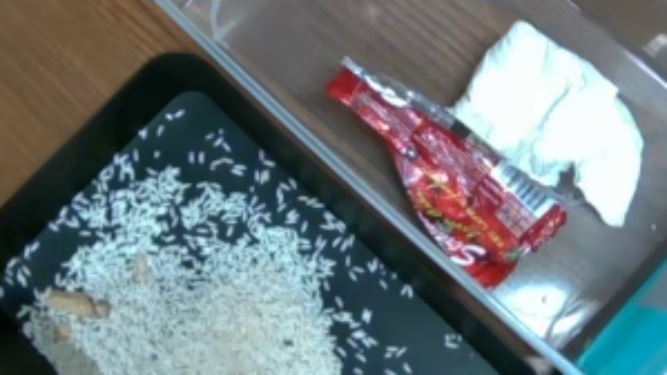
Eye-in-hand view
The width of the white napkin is 6 centimeters.
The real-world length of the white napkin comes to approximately 10 centimeters.
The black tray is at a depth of 41 centimeters.
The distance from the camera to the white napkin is 37 centimeters.
